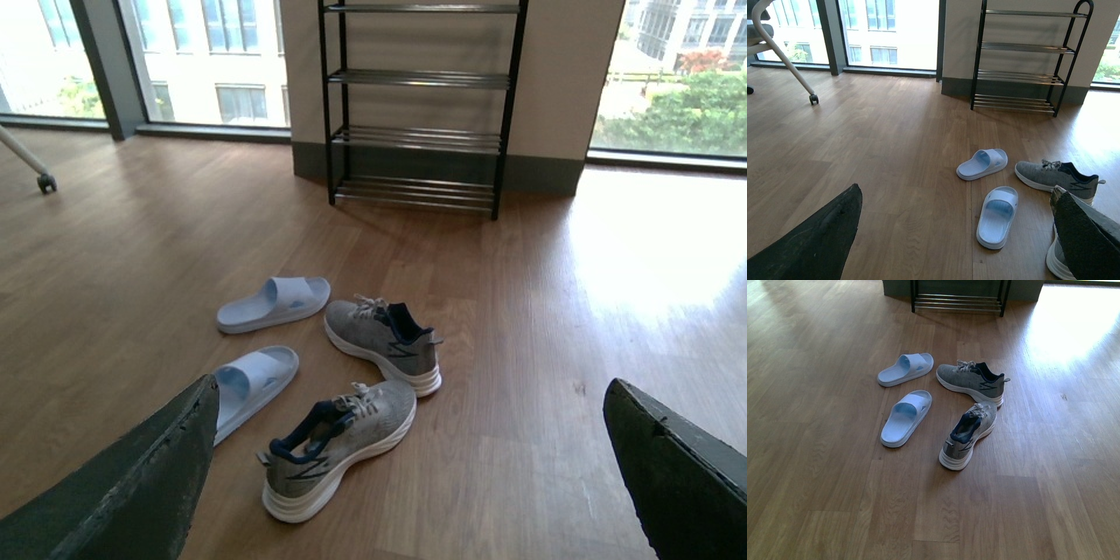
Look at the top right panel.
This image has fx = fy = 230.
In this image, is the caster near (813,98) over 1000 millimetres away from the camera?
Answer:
Yes.
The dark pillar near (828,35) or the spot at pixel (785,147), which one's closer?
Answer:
spot at pixel (785,147)
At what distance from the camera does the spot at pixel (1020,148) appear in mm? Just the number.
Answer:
978
